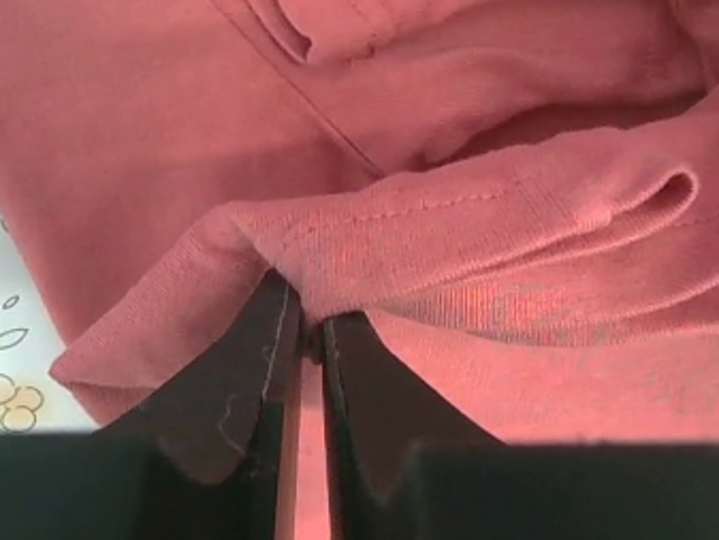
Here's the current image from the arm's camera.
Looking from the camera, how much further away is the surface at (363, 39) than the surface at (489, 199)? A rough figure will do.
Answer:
5cm
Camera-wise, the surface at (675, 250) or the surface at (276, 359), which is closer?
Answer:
the surface at (276, 359)
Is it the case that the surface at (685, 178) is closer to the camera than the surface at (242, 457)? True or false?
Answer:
false
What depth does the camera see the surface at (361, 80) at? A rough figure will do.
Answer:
18cm
